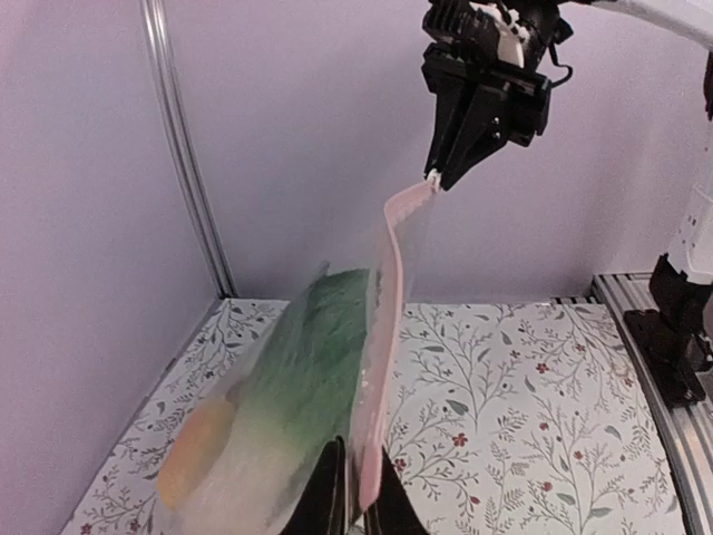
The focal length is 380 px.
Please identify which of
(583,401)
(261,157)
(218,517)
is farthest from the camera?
(261,157)

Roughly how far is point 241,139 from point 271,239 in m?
0.19

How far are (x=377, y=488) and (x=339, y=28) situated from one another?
1.894 ft

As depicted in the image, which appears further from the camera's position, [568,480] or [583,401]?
[583,401]

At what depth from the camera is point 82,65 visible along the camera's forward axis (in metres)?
0.39

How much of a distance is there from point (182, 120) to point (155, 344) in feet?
1.27

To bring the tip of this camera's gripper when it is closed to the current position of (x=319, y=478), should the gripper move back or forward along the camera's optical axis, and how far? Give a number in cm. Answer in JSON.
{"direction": "back", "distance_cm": 2.1}

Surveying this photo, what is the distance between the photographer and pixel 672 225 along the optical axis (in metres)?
0.54

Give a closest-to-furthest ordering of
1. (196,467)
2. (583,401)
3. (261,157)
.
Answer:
1. (196,467)
2. (583,401)
3. (261,157)

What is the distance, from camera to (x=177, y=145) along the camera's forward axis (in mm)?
607

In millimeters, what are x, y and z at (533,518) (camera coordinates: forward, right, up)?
(290, 179, -255)

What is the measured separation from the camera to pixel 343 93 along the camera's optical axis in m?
0.54

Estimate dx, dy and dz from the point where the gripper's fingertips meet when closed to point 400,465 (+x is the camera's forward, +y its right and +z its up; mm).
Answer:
(283, 52, -172)

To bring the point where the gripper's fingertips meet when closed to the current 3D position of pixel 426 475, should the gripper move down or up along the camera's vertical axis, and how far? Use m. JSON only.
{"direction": "down", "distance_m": 0.177}

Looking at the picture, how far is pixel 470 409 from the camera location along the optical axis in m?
0.43

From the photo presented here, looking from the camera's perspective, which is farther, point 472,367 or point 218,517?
point 472,367

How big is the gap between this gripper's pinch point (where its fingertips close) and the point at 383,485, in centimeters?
2.6

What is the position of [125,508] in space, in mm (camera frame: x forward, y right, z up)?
(336, -276, -298)

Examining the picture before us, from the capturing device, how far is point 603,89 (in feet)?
1.49

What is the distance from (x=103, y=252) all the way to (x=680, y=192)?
0.95 metres

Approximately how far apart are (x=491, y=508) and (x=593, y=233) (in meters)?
0.49

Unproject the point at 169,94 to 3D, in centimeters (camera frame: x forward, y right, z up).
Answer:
(56.2, -31.7, 29.1)

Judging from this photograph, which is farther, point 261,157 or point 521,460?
point 261,157

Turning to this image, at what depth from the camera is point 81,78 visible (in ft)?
1.29

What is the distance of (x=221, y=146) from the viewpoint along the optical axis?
61.8 cm

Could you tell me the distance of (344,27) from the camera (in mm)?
488

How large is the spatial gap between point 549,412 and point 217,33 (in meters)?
0.73
